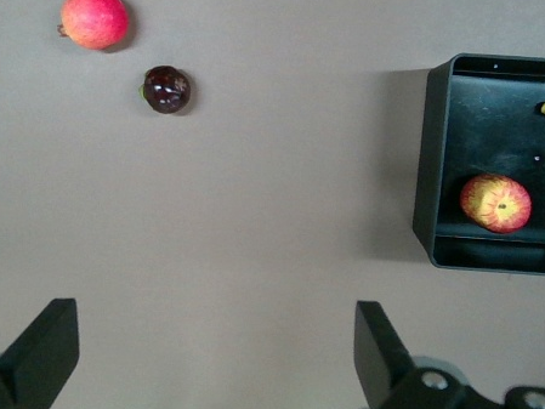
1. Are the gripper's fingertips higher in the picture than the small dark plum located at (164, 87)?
No
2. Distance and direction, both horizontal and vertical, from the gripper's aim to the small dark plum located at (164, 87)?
Left: 9.0 cm, up: 9.8 cm
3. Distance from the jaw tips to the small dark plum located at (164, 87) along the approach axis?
42.4 cm
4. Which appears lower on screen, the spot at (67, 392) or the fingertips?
The spot at (67, 392)
